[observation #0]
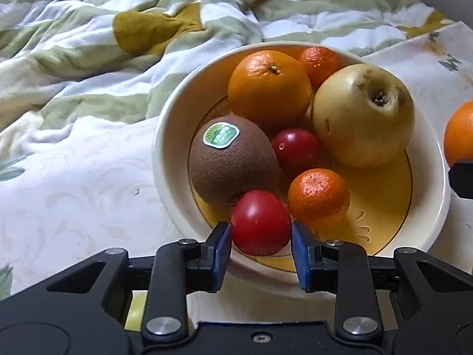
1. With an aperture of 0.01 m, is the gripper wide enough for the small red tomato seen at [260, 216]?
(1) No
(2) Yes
(1)
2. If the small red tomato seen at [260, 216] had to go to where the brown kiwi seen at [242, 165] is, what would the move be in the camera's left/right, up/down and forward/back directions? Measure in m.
Left 0.010 m, up 0.020 m, forward 0.043 m.
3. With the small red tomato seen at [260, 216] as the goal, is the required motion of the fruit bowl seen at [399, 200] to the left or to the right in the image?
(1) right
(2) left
(2)
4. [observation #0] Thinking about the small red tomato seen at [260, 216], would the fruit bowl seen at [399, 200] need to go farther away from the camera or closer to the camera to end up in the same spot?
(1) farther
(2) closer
(2)
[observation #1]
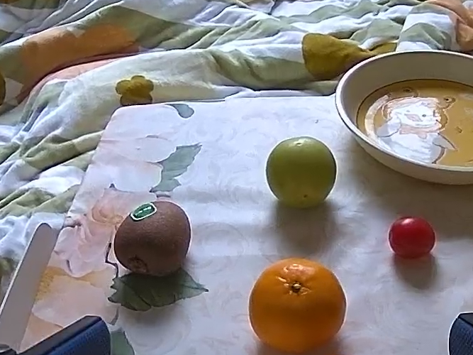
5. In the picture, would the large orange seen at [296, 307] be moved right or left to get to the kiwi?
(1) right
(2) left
(2)
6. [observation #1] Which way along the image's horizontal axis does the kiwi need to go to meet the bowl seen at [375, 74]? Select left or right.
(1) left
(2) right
(2)
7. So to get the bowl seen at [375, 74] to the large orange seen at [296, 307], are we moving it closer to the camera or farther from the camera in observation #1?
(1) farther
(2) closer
(2)
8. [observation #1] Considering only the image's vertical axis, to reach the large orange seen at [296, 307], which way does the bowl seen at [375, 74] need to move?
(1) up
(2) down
(2)
